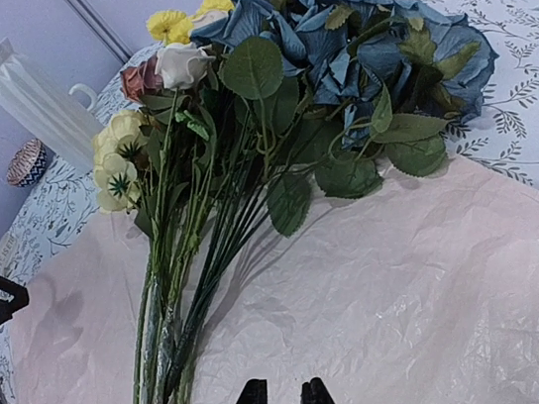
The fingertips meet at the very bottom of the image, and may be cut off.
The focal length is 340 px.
Determine the lateral and vertical displacement of the end effector required to align it with the yellow bloom @ x=168, y=27 in the gripper's frame. Measure in centimeters. Return JSON. Positive means left and down.
=> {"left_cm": 13.0, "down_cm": -14.8}
How far in the gripper's pointing direction does the yellow bloom @ x=168, y=27 lie beyond the fingertips (centimeters)? Return JSON.
=> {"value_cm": 34.5}
